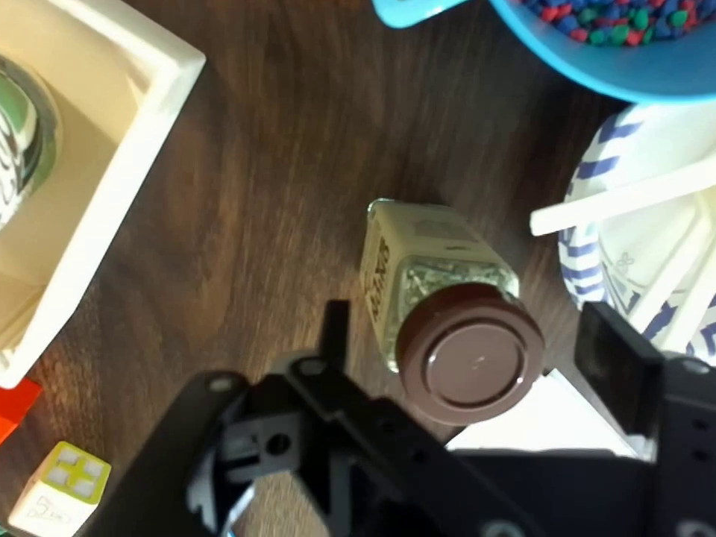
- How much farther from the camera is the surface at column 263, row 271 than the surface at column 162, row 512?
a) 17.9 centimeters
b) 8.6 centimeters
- a
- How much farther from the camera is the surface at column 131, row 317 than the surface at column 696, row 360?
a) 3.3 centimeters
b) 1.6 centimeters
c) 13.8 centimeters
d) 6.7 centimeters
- c
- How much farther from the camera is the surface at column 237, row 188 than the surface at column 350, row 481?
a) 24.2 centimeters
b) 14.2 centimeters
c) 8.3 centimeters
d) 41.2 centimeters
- b
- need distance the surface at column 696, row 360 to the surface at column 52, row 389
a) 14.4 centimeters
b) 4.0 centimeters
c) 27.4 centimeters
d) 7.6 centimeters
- c
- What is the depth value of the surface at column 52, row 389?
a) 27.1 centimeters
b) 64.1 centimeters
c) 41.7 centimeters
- a
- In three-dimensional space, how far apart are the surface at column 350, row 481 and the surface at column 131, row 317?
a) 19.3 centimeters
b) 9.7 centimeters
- a
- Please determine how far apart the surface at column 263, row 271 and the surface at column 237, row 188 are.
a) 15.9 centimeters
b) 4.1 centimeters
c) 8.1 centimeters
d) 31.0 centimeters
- b
